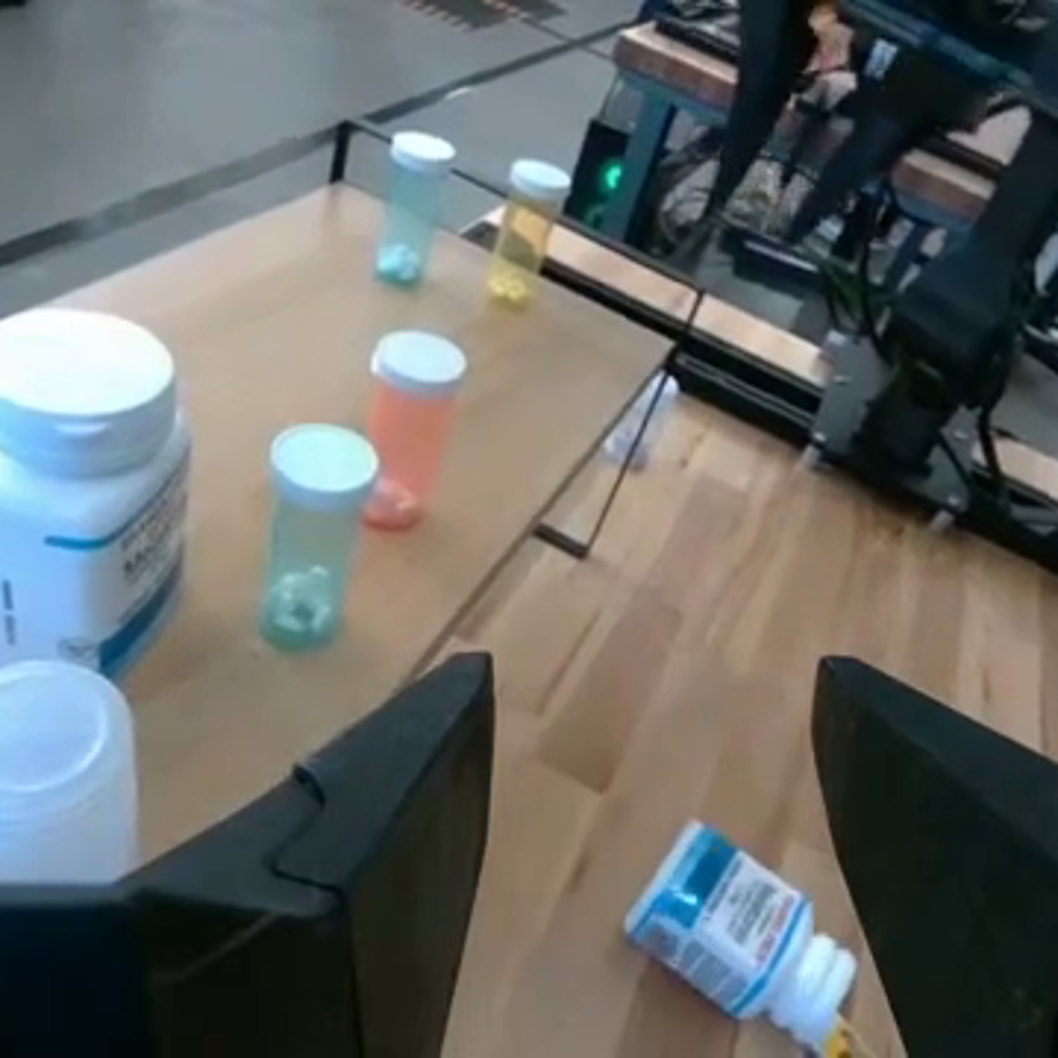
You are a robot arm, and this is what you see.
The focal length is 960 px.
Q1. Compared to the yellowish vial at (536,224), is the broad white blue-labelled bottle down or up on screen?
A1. Down

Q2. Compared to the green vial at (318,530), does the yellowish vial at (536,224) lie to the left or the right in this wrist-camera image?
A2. Right

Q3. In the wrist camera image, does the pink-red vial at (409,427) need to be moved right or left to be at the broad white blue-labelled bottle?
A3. Left

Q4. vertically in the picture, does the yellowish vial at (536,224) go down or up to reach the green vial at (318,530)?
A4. Down

